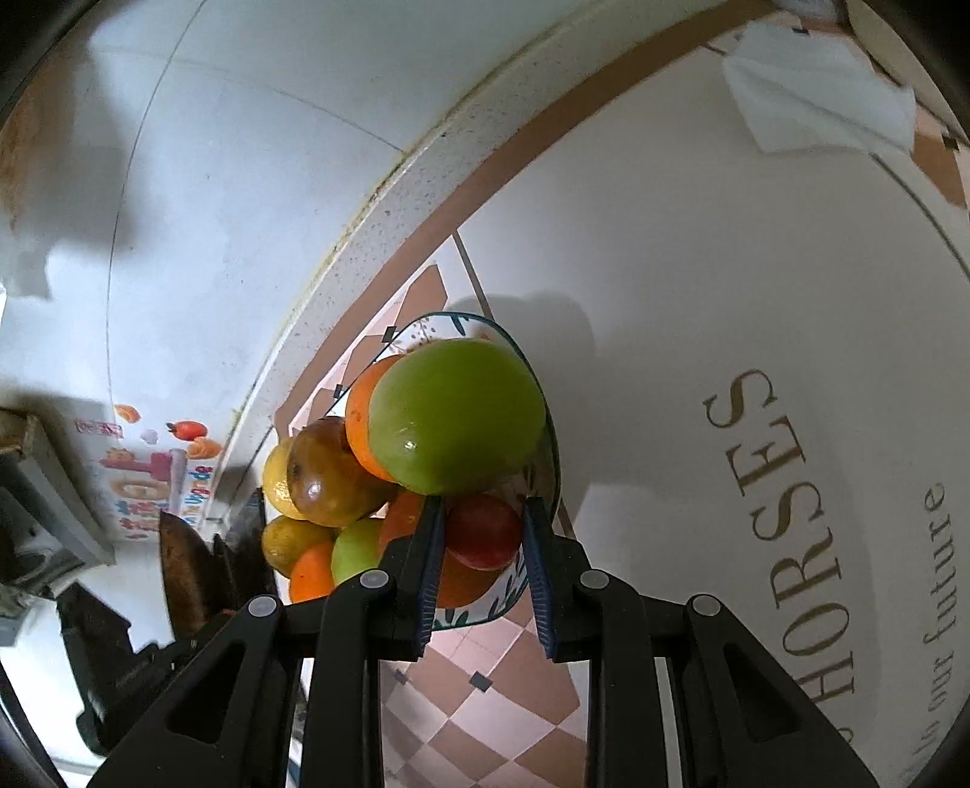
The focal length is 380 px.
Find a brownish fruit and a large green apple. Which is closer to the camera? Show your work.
Brownish fruit: at (331, 491), depth ≈ 18.2 cm
Large green apple: at (456, 419), depth ≈ 10.8 cm
Depths: 10.8 < 18.2
Closer: large green apple
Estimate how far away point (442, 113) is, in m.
0.191
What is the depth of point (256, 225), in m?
0.218
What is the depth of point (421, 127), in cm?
19.7
